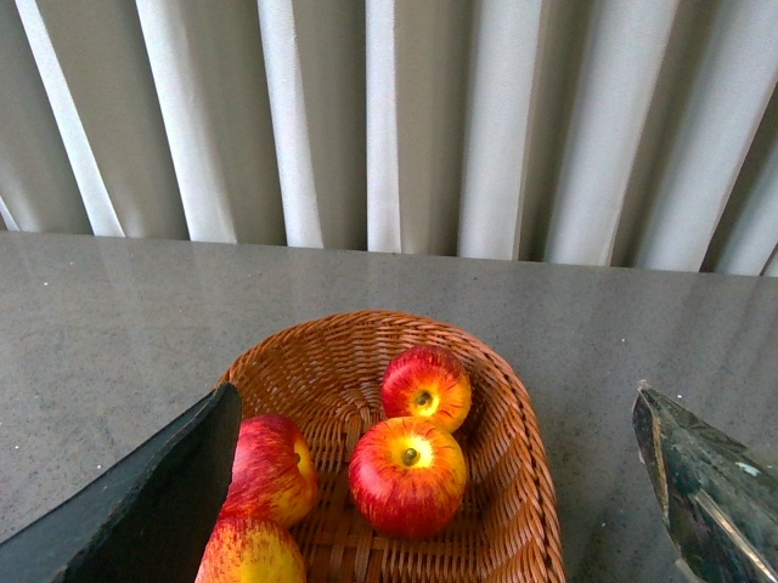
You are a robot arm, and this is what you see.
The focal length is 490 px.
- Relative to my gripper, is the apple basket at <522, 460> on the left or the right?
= right
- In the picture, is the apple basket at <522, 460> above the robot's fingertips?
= no
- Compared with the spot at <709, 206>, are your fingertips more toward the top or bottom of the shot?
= bottom
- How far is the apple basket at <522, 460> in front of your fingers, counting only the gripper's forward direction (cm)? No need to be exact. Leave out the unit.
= 13
